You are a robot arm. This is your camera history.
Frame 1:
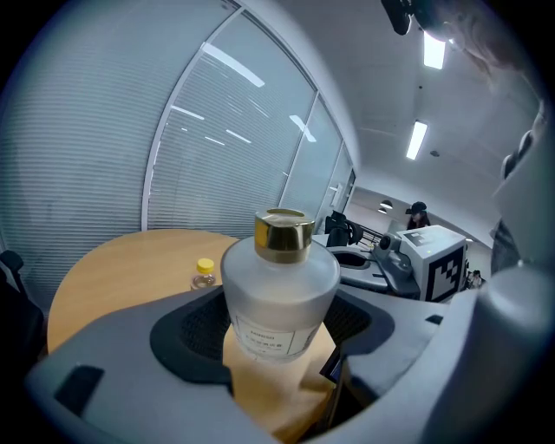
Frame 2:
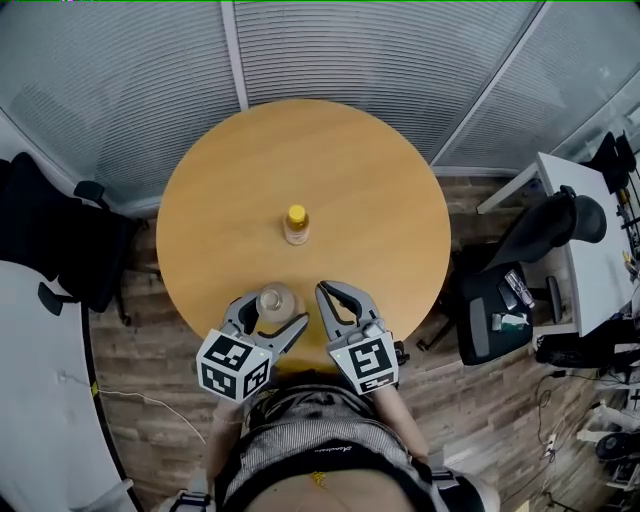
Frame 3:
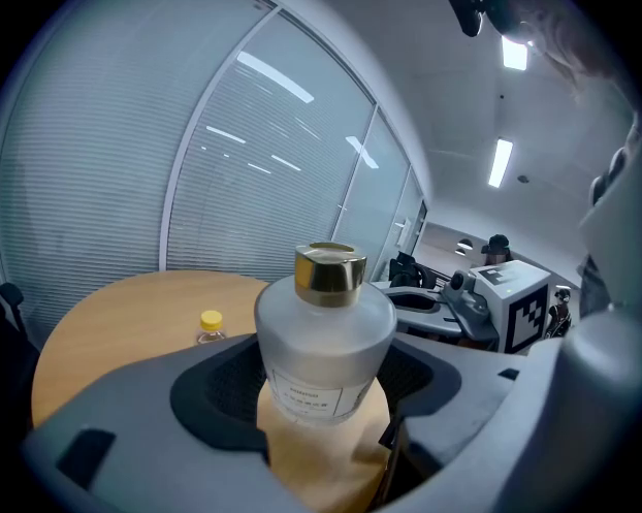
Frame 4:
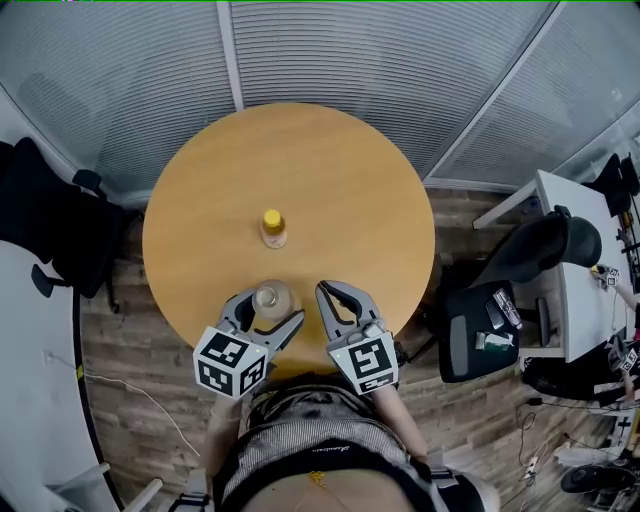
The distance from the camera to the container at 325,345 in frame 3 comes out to 4.7cm.
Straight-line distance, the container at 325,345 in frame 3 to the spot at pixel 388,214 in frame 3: 206.3cm.
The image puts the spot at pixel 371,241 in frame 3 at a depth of 175.7cm.
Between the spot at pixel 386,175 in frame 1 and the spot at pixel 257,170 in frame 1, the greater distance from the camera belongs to the spot at pixel 386,175 in frame 1.
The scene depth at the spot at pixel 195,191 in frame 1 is 71.4cm.
